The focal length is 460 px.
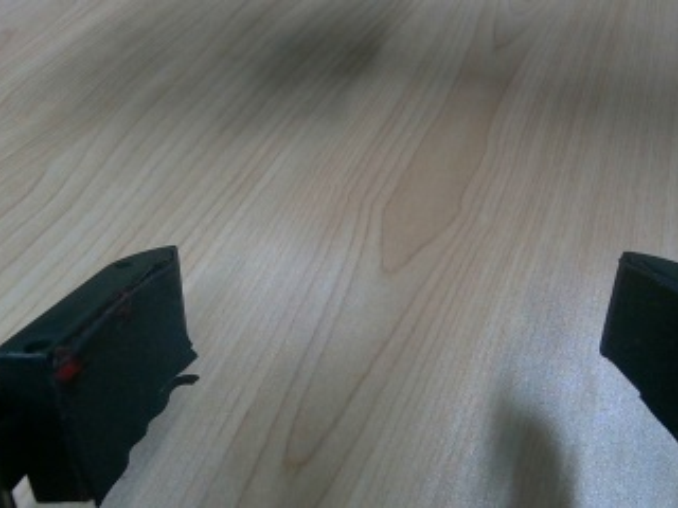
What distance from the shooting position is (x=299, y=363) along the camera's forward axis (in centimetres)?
12.1

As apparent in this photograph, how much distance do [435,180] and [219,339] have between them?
87 mm

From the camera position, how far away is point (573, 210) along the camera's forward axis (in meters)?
0.146

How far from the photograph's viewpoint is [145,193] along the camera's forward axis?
160 mm

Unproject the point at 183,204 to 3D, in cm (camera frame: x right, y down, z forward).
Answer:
(-5.2, -1.7, 15.6)

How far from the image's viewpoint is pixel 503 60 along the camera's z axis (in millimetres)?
195

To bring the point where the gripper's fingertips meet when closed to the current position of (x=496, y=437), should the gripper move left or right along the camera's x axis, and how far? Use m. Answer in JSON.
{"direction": "right", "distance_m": 0.024}

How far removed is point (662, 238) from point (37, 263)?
0.636 feet

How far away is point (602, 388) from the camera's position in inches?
4.42

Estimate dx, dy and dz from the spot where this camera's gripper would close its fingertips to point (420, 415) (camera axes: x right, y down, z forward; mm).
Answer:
(7, 32, -2)

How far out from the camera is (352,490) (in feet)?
0.337

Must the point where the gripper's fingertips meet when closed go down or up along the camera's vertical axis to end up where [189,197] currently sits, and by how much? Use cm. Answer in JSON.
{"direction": "up", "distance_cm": 2.7}

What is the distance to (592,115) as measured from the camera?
17.2cm

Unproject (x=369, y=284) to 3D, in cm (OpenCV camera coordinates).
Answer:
(0.9, 0.9, 13.4)

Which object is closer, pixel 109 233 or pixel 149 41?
pixel 109 233

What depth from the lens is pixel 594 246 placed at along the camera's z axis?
0.137 m

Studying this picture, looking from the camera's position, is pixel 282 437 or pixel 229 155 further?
pixel 229 155

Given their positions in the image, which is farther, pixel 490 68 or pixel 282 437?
pixel 490 68

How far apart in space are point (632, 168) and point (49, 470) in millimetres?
178

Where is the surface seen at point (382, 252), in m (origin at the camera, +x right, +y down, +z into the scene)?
(0.013, 0.000, 0.140)

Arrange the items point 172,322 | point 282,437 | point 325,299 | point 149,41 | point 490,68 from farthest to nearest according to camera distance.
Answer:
point 149,41
point 490,68
point 325,299
point 282,437
point 172,322

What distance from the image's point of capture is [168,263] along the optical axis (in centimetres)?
8.6

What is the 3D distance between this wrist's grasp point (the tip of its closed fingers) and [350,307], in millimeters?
20

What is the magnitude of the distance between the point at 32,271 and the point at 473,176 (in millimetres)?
145

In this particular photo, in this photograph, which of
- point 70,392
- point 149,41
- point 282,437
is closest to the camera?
point 70,392

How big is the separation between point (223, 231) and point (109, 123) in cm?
7.8

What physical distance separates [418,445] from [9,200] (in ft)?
0.517
